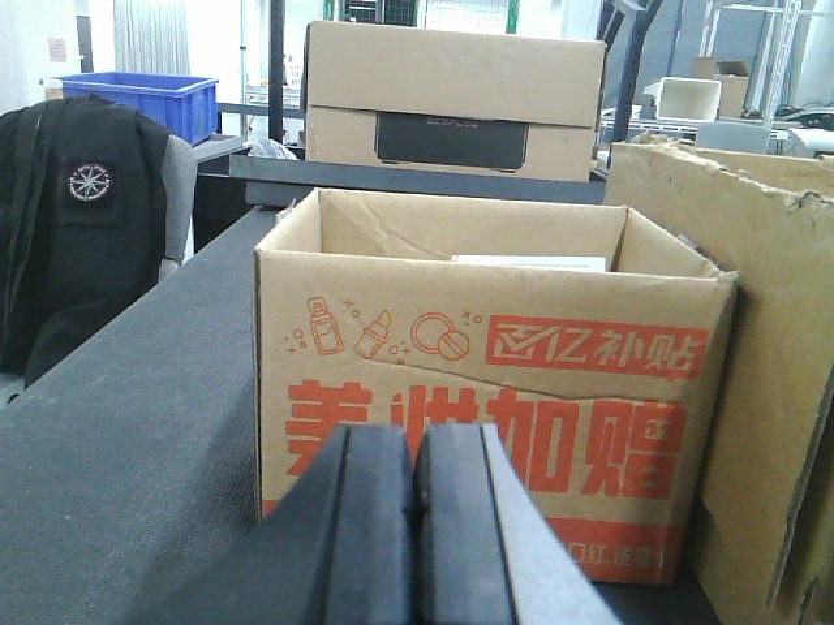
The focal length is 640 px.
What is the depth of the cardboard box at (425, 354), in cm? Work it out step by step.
Real size ≈ 21.1 cm
Edges: (256, 319), (710, 414)
Apparent size = √((710 − 256)² + (414 − 319)²) = 464 px
Depth = focal length × real size / apparent size = 640 × 21.1 / 464 = 29.1 cm
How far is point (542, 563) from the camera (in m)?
0.07
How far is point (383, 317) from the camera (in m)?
0.29
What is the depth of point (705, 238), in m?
0.33
